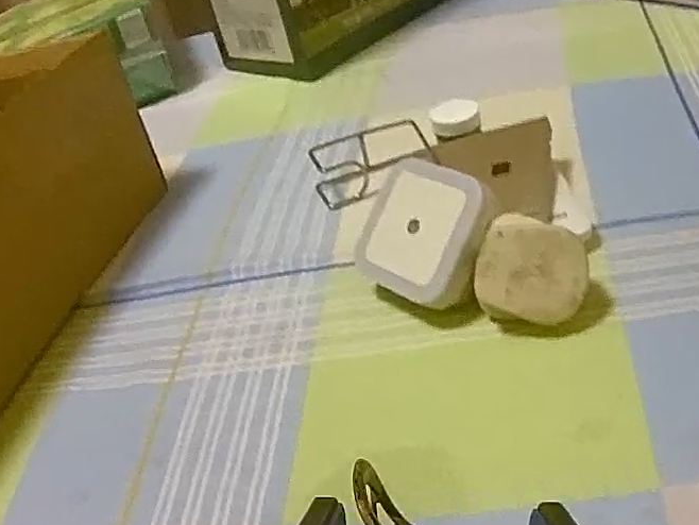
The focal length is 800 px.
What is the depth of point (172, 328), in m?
0.420
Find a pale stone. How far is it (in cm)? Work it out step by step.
Position in the image: (531, 268)
Endpoints: (477, 258), (588, 286)
Apparent span = √((588 − 477)² + (286 − 258)²) = 114 px
Physical span ≈ 5.1 cm
Distance = focal length × physical span / apparent span = 800 × 5.1 / 114 = 35.8 cm
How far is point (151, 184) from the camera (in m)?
0.525
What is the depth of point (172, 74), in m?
0.681
